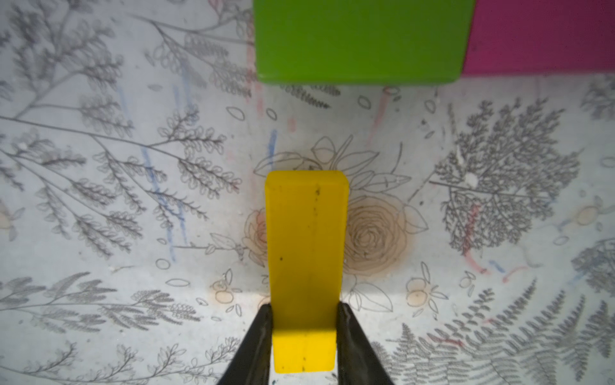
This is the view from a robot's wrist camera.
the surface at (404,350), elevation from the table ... 0.000 m
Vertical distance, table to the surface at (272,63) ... 0.015 m
